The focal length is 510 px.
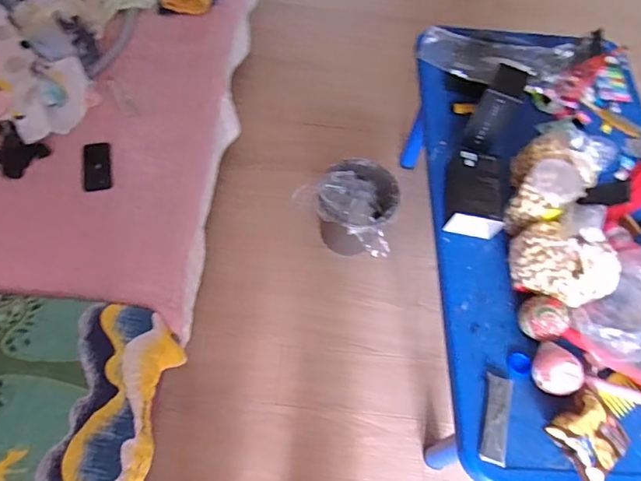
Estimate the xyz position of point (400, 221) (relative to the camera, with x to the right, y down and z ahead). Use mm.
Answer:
(258, -62, 1663)

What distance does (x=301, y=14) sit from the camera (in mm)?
2254

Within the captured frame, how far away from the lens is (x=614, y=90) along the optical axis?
137.0 centimetres

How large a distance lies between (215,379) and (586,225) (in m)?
0.964

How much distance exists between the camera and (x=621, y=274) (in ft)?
3.395

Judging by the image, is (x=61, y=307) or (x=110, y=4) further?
(x=110, y=4)

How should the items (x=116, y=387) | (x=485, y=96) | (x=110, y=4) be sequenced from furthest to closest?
(x=110, y=4) → (x=485, y=96) → (x=116, y=387)

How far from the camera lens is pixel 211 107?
1369mm

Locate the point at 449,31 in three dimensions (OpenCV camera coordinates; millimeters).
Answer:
(332, -542, 1330)

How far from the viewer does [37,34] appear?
1.229m

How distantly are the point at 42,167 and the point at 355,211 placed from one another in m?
0.814

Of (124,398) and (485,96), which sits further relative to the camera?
(485,96)

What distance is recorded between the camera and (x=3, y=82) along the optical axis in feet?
3.816

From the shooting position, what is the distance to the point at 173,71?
141.6 centimetres

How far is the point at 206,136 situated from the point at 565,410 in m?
1.017

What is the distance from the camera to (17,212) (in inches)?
44.29

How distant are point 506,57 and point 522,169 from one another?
319 mm

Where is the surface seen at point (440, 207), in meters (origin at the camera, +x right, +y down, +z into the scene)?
(0.278, -0.077, 1.191)

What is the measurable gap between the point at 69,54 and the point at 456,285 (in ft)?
3.609

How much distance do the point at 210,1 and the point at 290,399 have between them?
120.1 cm

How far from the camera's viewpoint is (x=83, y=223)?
45.80 inches

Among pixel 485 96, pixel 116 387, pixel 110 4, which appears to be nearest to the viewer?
pixel 116 387
